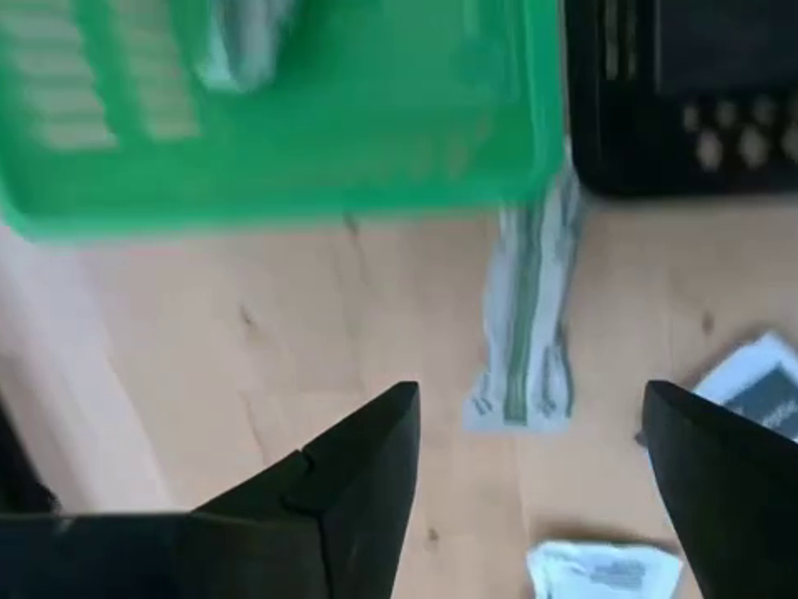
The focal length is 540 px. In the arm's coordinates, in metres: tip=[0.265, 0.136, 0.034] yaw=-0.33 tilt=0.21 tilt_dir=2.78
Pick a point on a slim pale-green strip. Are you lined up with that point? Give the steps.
Slim pale-green strip: at (524, 325)
Going straight down, the gripper lands at: (548, 326)
Gap right in the picture ≈ -0.006 m
Gap up in the picture ≈ 0.000 m
Picture right, in the arm's axes = (cos(yaw), sin(yaw)) = (cos(-0.33), sin(-0.33)) = (0.946, -0.324)
Picture up, in the arm's axes = (-sin(yaw), cos(yaw)) = (0.324, 0.946)
Move = gap right * picture right + gap up * picture up = -0.006 * (0.946, -0.324) + 0.000 * (0.324, 0.946) = (-0.006, 0.002) m
New position = tip + move = (0.265, 0.136) + (-0.006, 0.002) = (0.259, 0.138) m
Distance to move = sqrt((-0.006)^2 + 0.002^2) = 0.006 m
Lined up (within 0.02 m)? 0.006 < 0.02, so yes
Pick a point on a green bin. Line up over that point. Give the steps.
Green bin: at (236, 40)
Going straight down, the gripper lands at: (548, 326)
Gap right in the picture ≈ -0.073 m
Gap up in the picture ≈ 0.071 m
Picture right, in the arm's axes = (cos(yaw), sin(yaw)) = (cos(-0.33), sin(-0.33)) = (0.946, -0.324)
Picture up, in the arm's axes = (-sin(yaw), cos(yaw)) = (0.324, 0.946)
Move = gap right * picture right + gap up * picture up = -0.073 * (0.946, -0.324) + 0.071 * (0.324, 0.946) = (-0.046, 0.091) m
New position = tip + move = (0.265, 0.136) + (-0.046, 0.091) = (0.219, 0.227) m
Distance to move = sqrt((-0.046)^2 + 0.091^2) = 0.102 m
Lined up before moving (within 0.02 m)? 0.102 >= 0.02, so no
